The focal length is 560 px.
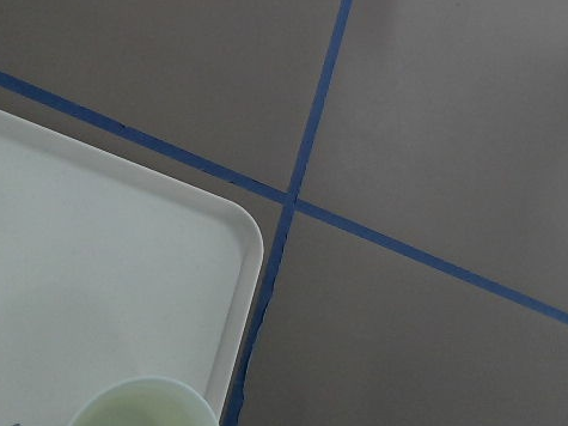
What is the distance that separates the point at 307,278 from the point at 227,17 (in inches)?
8.69

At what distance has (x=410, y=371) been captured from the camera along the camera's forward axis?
42.6cm

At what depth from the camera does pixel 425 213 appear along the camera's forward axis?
18.66 inches

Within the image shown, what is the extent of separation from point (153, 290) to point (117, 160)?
0.292ft

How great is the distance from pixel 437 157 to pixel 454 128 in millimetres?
41

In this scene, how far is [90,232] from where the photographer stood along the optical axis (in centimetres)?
36.0

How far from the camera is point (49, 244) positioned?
1.143ft

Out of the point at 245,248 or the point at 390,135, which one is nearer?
the point at 245,248

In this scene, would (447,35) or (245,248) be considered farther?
(447,35)

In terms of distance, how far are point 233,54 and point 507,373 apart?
0.344m

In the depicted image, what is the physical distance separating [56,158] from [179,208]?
0.086m

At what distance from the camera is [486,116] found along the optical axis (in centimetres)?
53.8

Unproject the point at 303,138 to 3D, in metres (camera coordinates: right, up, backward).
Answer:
(0.015, 0.060, -0.446)

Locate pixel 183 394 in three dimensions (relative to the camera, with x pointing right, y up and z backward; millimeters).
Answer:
(-50, -90, -281)

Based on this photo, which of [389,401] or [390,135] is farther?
[390,135]

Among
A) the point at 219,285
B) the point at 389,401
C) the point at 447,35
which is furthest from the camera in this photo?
the point at 447,35

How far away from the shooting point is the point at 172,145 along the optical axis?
1.314ft

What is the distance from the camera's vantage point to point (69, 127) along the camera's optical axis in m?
0.375

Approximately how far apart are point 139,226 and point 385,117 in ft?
0.777

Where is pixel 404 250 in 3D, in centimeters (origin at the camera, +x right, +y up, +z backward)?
(9.9, -3.1, -45.5)

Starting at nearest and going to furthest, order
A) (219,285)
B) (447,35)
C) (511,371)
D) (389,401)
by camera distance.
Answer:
1. (219,285)
2. (389,401)
3. (511,371)
4. (447,35)

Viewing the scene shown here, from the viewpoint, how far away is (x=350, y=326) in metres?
0.417

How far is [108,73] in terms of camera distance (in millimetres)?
396
